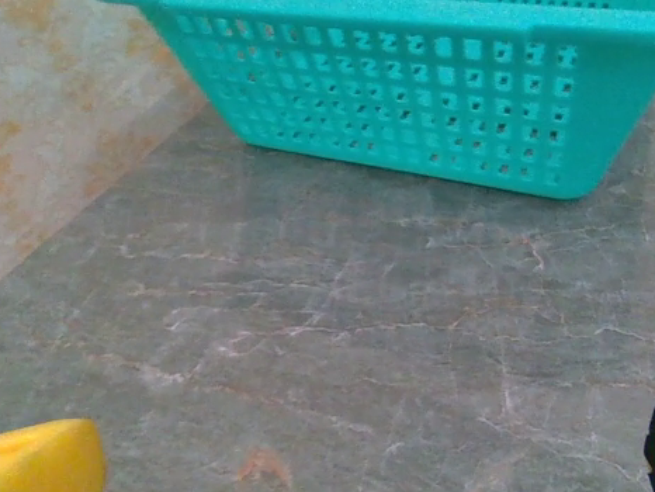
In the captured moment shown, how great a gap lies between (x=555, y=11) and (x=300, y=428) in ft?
0.524

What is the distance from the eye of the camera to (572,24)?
153 mm

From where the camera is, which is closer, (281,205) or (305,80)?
(305,80)

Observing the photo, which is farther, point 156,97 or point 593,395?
point 156,97

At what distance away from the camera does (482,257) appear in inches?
9.23

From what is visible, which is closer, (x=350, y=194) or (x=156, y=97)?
(x=350, y=194)

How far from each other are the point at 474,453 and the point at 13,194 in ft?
0.926

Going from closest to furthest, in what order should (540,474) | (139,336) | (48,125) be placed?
1. (540,474)
2. (139,336)
3. (48,125)

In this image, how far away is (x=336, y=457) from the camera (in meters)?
0.188

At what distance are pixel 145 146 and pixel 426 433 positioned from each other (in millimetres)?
286

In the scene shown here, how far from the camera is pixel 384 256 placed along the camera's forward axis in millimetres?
245

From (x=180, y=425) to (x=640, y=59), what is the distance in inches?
7.82

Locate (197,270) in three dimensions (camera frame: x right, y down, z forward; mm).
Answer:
(-59, 11, 259)

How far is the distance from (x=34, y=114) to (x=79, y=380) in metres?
0.168

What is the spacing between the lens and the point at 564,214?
242 millimetres

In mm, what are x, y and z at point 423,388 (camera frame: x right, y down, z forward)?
(35, 51, 199)

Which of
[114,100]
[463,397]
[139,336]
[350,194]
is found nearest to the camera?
[463,397]

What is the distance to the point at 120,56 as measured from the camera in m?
0.351

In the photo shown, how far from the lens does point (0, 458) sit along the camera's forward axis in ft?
0.264

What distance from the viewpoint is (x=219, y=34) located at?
0.765 feet

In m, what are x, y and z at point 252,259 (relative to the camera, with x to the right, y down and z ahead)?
(-0.034, 0.006, 0.258)

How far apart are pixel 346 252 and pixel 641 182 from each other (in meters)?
0.142

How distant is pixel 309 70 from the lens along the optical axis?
230 millimetres
